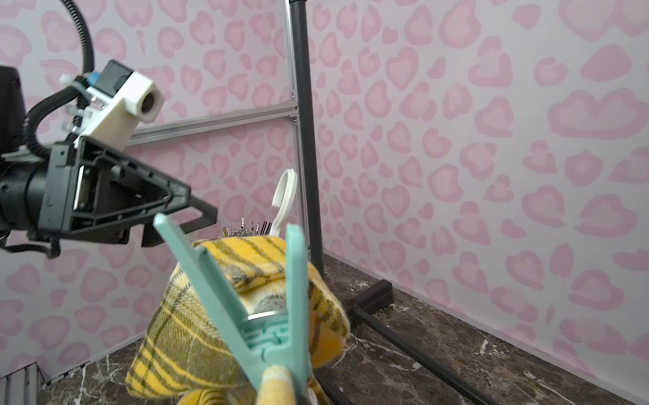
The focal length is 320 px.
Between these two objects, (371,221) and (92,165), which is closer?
(92,165)

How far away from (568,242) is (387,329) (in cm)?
31.3

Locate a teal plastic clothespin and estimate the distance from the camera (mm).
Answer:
(266, 343), 93 mm

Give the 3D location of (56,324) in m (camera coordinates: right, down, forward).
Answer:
(-0.554, 0.236, 0.578)

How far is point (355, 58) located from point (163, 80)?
0.430 meters

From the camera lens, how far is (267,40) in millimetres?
798

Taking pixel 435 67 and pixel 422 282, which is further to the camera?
pixel 422 282

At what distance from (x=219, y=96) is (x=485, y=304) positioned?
708 millimetres

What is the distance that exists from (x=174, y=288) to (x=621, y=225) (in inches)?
24.11

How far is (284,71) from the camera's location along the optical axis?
850 millimetres

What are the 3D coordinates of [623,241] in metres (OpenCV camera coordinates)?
(0.412, 0.052, 0.519)

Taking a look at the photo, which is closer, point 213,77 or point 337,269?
point 213,77

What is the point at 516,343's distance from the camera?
624 millimetres

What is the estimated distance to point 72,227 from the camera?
18.7 centimetres

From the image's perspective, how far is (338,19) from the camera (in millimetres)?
753

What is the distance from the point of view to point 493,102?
0.588 metres

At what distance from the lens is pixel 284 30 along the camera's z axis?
2.705 feet

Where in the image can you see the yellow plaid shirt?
(188, 339)

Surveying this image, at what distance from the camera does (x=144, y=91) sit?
0.252 m
